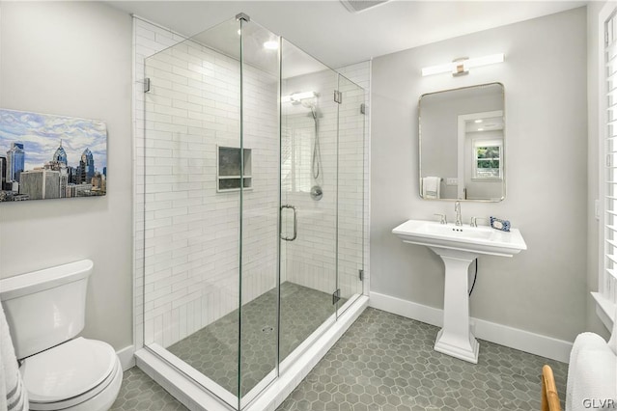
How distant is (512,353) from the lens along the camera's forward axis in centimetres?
225

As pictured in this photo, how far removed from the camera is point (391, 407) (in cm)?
173

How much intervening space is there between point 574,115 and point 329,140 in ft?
5.90

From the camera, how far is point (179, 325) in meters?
2.11

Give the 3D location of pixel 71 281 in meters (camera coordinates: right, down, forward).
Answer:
(-1.41, 0.45, 1.68)

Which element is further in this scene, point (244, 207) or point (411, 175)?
point (411, 175)

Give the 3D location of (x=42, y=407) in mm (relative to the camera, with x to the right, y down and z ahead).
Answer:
(-1172, 893, 1240)

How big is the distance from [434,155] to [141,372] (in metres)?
2.93

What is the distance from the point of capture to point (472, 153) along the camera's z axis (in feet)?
7.82

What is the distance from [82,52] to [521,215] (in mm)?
3348

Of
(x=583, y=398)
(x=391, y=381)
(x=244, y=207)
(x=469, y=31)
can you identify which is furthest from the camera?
(x=469, y=31)

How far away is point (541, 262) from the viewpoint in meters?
2.21

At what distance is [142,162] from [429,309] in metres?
2.78

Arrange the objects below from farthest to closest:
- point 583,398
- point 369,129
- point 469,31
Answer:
point 369,129, point 469,31, point 583,398

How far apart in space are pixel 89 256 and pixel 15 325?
50 cm

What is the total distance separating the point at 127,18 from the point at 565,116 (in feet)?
10.6

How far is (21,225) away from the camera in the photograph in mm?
1592

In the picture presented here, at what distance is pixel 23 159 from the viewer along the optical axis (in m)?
1.56

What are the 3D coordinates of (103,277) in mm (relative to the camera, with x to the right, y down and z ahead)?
(-1414, 497, 1944)

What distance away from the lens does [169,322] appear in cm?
213

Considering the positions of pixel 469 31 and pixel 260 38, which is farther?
pixel 469 31

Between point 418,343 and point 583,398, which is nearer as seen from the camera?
point 583,398

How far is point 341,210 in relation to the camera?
106 inches
